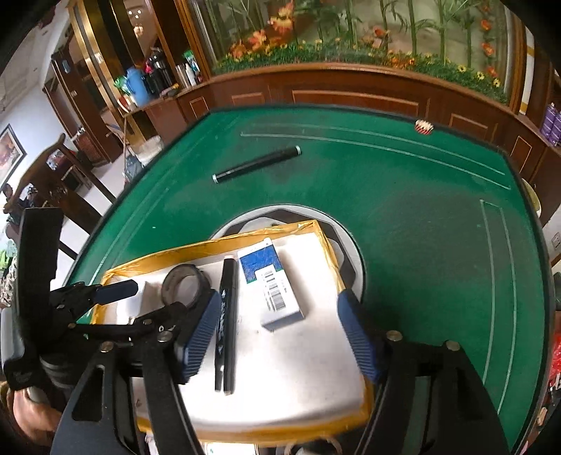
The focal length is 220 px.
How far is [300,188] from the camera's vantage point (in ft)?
0.932

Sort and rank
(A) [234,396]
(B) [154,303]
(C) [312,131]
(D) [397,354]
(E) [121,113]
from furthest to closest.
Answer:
1. (E) [121,113]
2. (C) [312,131]
3. (B) [154,303]
4. (A) [234,396]
5. (D) [397,354]

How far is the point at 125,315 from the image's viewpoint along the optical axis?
0.635ft

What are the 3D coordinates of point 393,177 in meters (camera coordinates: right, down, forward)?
(0.159, -0.080, 0.264)

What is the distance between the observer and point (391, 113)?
35.7cm

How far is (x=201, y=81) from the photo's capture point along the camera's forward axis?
109.1 cm

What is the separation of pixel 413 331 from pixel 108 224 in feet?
1.728

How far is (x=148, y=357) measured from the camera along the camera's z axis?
0.201ft

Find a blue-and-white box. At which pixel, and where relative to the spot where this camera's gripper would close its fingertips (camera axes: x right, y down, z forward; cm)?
(270, 280), offset (-0.9, 0.1, 4.4)

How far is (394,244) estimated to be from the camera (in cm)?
21.0

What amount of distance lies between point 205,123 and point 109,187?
2586 mm

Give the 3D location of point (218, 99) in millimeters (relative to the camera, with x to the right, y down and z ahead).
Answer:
(-403, -898, 1174)

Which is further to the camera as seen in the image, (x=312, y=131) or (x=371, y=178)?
(x=312, y=131)

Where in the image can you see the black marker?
[227, 315]

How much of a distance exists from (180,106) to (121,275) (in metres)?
1.362

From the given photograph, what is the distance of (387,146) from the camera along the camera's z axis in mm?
307

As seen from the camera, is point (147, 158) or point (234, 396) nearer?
point (234, 396)

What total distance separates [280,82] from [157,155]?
86.6cm

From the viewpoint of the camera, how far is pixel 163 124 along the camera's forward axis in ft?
4.281
